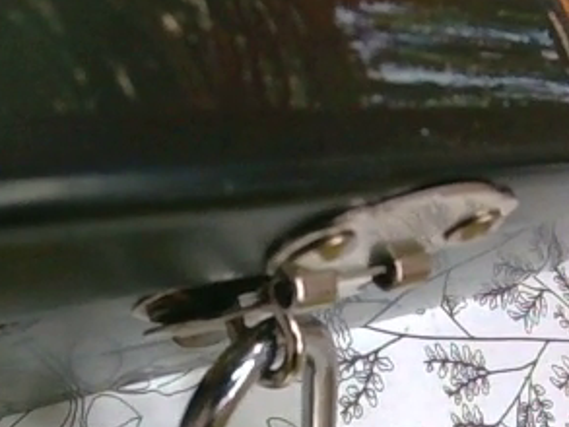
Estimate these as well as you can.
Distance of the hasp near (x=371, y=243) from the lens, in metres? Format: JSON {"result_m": 0.055}
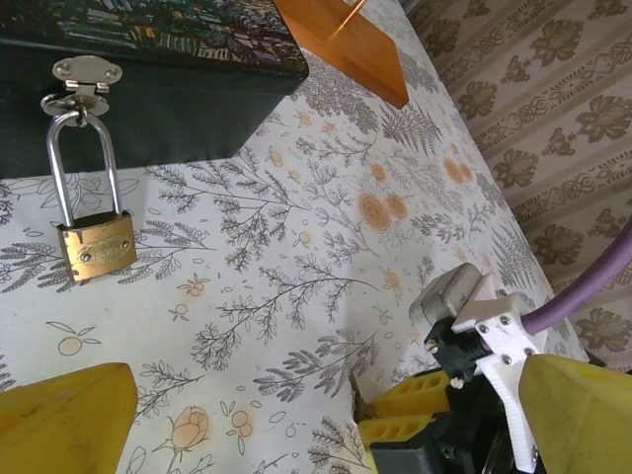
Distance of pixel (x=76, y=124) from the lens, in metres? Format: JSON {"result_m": 0.154}
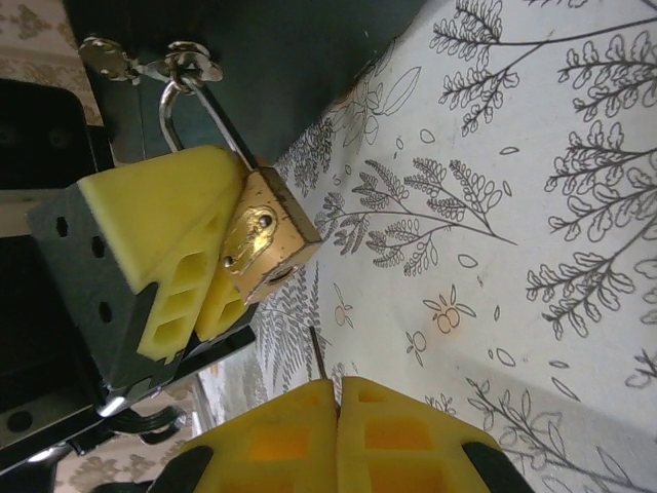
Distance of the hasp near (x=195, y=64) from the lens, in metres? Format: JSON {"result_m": 0.116}
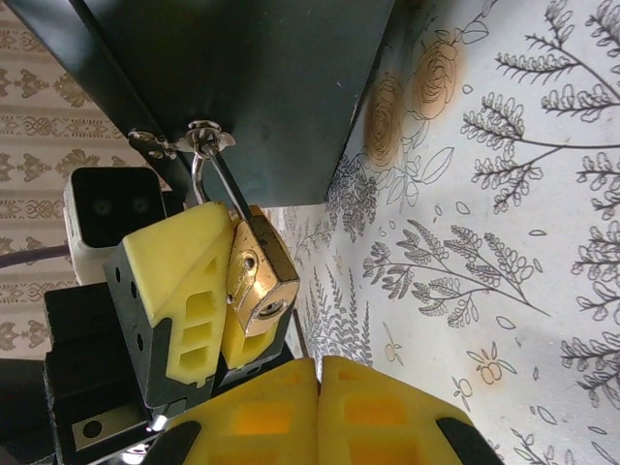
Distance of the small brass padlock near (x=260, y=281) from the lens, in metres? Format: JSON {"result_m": 0.108}
